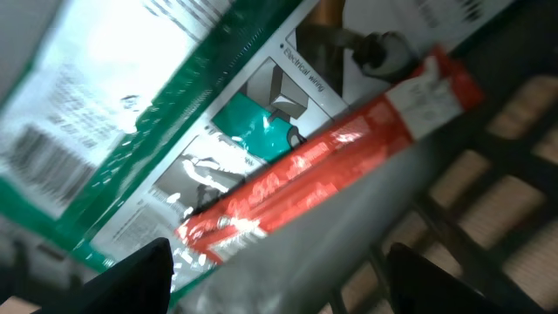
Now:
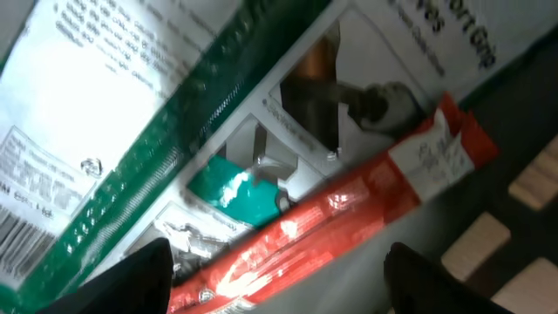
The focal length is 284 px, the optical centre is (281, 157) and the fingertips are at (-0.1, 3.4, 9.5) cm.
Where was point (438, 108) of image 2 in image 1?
[429, 56]
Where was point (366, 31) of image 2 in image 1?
out of view
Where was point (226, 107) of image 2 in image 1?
[248, 50]
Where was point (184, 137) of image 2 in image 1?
[212, 76]
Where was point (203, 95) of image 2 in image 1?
[229, 39]
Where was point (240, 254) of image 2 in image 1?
[255, 184]
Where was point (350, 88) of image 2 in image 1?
[355, 35]
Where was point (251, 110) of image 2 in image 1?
[270, 53]
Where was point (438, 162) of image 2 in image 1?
[430, 103]
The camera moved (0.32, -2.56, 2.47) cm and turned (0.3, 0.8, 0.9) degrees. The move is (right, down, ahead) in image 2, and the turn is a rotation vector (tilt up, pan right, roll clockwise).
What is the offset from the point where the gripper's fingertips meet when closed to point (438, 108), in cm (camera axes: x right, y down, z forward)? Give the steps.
Same point in image 1: (429, 56)
Lens distortion: small
With the camera's turn undone = (429, 56) rotated by (-0.3, -0.8, -0.9) degrees = (422, 56)
Disparity in y = 56 - 108 = -52 px
Pixels from centre = 56 - 157 = -101 px
Depth = (focal length × move down - pixels from centre × move ahead) / disparity = (284 × (-2.56) - (-101) × 2.47) / (-52) = (-727.04 - (-249.47)) / (-52) = -477.57 / (-52) = 9.2 cm
Right of the camera = (x - centre x) × depth / focal length = (438 - 281) × 9.2 / 284 = 5.1 cm
Down from the camera = (y - centre y) × depth / focal length = (108 - 157) × 9.2 / 284 = -1.6 cm
Offset = (right, down, depth) - fingertips = (5.1, -1.6, 9.2) - (-0.1, 3.4, 9.5) = (5.2, -5.0, -0.3) cm
Between the fingers? no
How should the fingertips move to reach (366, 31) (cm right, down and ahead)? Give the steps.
Same point in image 1: out of view, so can't triangulate
Depth by eye ≈ 9.0 cm
Right of the camera = (x - centre x) × depth / focal length = (366 - 281) × 9.0 / 284 = 2.7 cm
Down from the camera = (y - centre y) × depth / focal length = (31 - 157) × 9.0 / 284 = -4.0 cm
Offset = (right, down, depth) - fingertips = (2.7, -4.0, 9.0) - (-0.1, 3.4, 9.5) = (2.8, -7.4, -0.5) cm
Between the fingers? no
